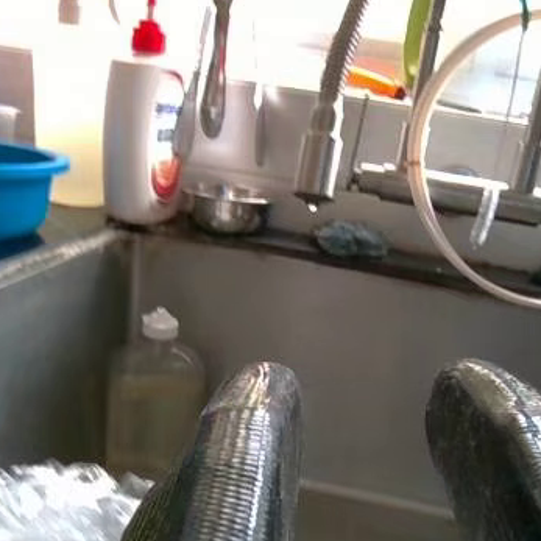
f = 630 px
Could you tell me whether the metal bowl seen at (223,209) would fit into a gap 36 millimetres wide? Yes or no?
No.
